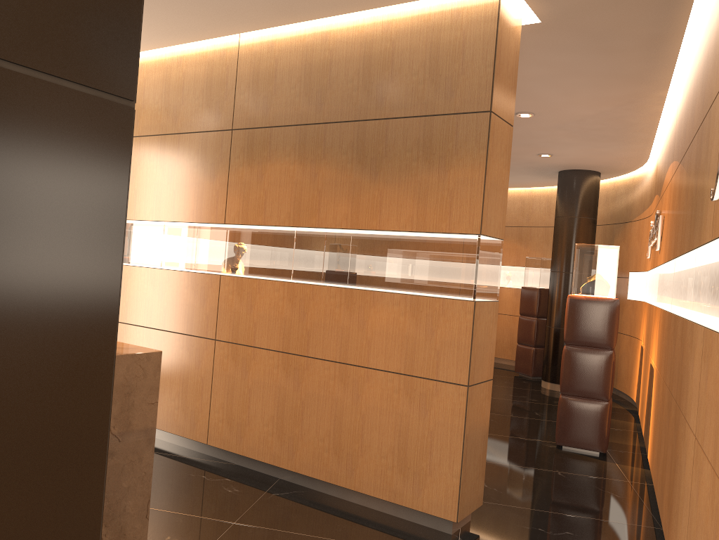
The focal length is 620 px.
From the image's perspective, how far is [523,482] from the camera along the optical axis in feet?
16.2

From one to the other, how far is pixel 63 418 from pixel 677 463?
11.5ft

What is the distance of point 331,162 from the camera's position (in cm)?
438

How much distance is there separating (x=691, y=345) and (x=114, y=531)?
2.96 metres

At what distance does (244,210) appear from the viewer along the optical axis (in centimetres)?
481

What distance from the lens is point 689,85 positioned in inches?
181

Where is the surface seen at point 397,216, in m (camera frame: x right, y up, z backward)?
(0.25, 0.35, -4.08)

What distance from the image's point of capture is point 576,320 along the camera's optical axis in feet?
19.7

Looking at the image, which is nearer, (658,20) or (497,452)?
(658,20)

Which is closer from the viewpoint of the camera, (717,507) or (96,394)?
(96,394)

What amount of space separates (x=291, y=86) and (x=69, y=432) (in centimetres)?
405

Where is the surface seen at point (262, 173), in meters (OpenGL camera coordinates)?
(-0.74, 0.73, -4.73)

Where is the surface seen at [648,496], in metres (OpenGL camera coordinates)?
(2.26, -1.76, -4.87)

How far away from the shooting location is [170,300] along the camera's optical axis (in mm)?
5227

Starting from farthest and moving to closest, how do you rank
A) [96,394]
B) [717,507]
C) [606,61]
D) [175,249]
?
[175,249], [606,61], [717,507], [96,394]

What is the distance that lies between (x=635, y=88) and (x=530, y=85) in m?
0.87

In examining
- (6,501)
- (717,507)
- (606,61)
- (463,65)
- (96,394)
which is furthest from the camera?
(606,61)

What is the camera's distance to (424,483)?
3.90m

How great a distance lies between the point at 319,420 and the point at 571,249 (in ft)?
20.2

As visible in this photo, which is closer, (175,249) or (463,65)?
(463,65)

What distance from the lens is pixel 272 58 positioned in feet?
15.5

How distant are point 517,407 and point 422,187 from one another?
4.75 metres

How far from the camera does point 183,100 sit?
17.2ft
